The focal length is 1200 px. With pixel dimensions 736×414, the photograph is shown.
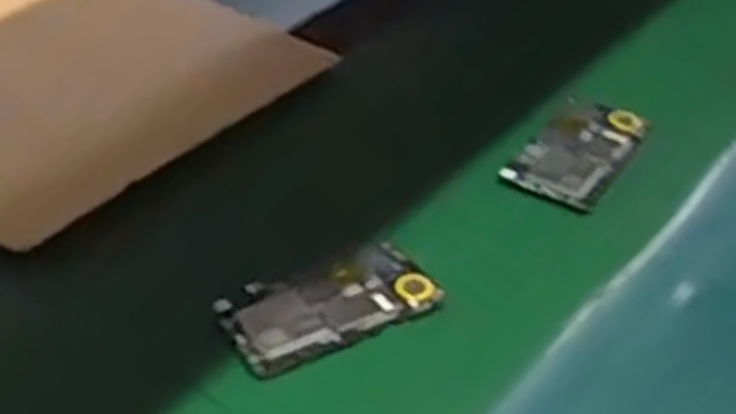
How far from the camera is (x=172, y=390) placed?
2.365 ft

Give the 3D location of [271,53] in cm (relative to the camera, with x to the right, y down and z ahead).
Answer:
(-7.2, -11.4, 90.0)

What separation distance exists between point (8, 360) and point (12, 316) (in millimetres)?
27

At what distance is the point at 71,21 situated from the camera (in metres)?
0.867

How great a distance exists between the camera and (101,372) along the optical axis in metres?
0.705

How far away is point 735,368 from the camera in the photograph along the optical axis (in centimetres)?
70.6

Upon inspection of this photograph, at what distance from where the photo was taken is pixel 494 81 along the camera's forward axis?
1.526 meters

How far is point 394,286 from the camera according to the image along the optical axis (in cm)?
71.0

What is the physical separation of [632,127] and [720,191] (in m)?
0.107

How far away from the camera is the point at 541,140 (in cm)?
83.3

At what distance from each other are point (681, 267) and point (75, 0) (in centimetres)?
46.1

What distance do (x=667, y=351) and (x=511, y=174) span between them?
0.173 m

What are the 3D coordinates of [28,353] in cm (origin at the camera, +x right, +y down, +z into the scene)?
(-19.0, 8.2, 68.6)

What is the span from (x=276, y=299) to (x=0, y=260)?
0.161 m

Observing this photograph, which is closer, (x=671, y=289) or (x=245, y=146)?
(x=671, y=289)

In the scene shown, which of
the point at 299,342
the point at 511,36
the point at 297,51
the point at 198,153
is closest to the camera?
the point at 299,342

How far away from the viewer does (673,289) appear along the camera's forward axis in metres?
0.723

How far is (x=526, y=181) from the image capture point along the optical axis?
2.638 feet

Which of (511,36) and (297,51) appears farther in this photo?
(511,36)

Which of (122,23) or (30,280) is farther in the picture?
(122,23)

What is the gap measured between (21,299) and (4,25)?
0.248 meters

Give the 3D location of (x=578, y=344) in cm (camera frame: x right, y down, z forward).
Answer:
(12.2, 7.9, 68.8)

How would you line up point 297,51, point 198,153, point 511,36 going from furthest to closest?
point 511,36, point 297,51, point 198,153
